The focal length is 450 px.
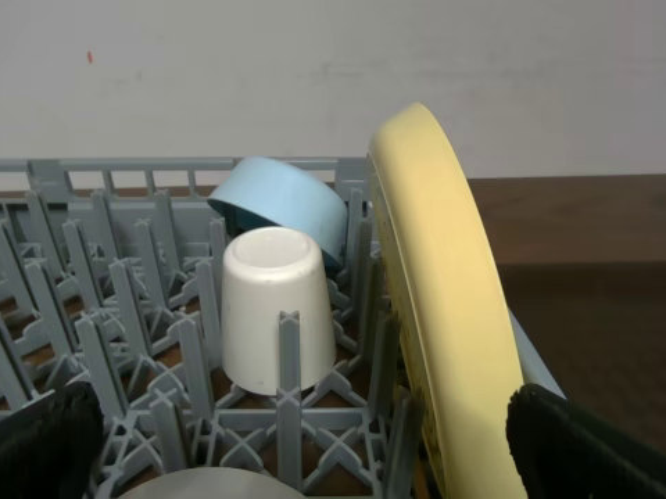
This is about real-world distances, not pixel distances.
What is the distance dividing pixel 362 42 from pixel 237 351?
41.6cm

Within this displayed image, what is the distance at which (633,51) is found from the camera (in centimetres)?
57.8

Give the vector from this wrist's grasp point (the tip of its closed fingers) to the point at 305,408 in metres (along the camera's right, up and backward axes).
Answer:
(-0.009, -0.064, -0.183)

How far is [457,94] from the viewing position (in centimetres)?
57.7

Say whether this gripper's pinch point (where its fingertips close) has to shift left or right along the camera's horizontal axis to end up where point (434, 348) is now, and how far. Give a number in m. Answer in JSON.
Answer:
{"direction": "right", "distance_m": 0.037}

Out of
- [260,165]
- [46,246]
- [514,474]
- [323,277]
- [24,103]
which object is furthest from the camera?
[24,103]

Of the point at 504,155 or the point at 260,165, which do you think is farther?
the point at 504,155

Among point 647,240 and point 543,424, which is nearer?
point 543,424

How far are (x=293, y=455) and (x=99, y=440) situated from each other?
0.125 meters

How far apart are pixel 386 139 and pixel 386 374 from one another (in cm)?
14.6

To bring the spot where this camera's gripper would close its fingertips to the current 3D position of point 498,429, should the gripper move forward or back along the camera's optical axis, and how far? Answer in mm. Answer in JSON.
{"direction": "forward", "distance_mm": 30}

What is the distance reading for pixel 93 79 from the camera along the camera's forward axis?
514 millimetres

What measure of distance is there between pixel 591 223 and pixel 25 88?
687 mm

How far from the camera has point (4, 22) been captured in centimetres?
47.3

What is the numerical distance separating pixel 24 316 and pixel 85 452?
0.320 meters

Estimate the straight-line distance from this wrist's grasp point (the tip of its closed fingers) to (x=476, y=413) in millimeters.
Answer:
57

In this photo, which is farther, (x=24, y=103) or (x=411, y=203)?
(x=24, y=103)

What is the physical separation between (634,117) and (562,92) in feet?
0.375

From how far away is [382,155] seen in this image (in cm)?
16.1

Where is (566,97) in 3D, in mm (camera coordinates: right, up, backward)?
(298, 195, -597)

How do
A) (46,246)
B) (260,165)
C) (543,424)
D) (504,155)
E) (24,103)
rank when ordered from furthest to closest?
(504,155) → (24,103) → (46,246) → (260,165) → (543,424)

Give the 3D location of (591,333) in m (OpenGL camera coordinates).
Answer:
(0.205, -0.067, -0.371)

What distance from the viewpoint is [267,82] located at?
1.776ft

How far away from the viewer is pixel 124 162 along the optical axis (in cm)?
39.1

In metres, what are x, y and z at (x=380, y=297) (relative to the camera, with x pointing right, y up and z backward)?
(0.030, -0.030, -0.290)

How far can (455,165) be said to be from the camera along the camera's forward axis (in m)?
0.141

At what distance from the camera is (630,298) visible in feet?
1.362
